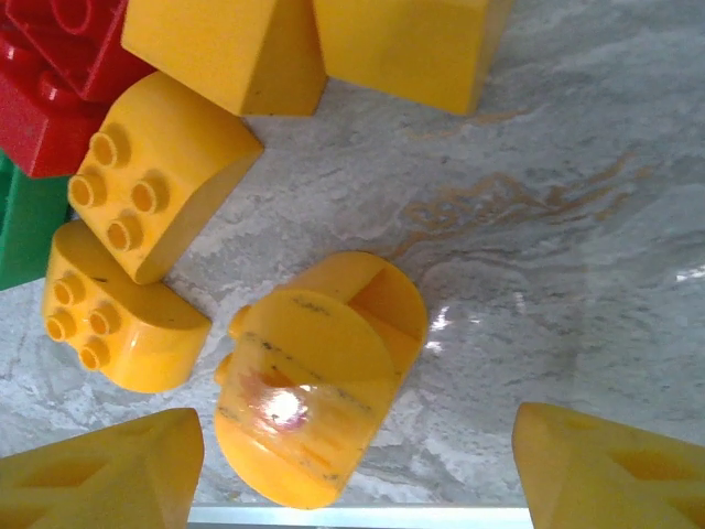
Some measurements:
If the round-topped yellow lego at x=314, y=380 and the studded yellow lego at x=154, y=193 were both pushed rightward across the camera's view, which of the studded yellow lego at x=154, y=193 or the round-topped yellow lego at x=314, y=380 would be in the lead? the round-topped yellow lego
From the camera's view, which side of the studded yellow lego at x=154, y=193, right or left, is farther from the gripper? left
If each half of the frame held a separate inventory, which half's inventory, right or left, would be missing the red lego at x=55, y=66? right
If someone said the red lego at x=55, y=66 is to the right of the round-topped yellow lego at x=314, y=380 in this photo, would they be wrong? yes
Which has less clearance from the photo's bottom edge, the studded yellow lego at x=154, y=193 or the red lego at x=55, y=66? the studded yellow lego
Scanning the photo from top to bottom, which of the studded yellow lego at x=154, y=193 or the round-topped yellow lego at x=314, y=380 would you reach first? the studded yellow lego
